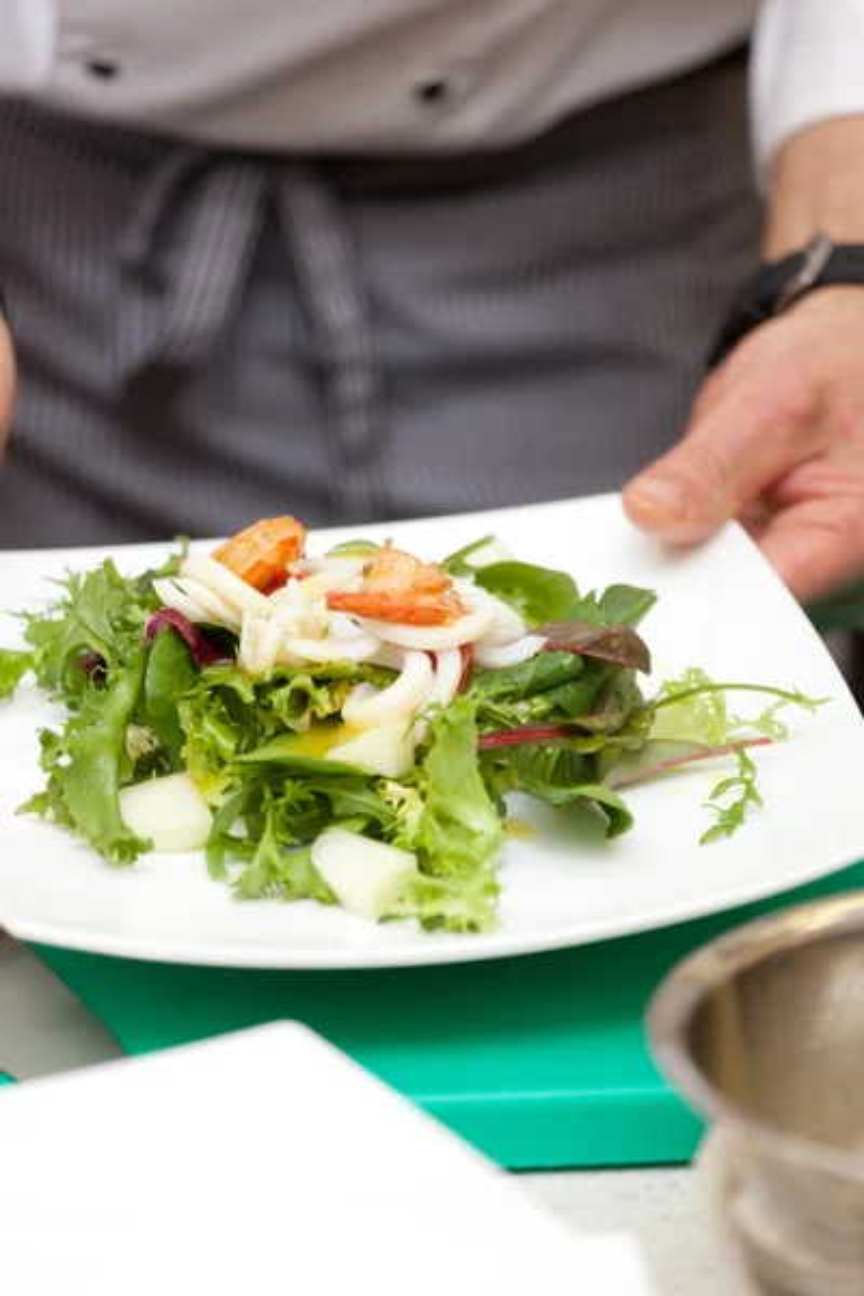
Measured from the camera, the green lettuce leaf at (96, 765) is 864 millimetres away.
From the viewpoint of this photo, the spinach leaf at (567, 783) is 855 millimetres away.
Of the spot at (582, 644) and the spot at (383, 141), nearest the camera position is the spot at (582, 644).
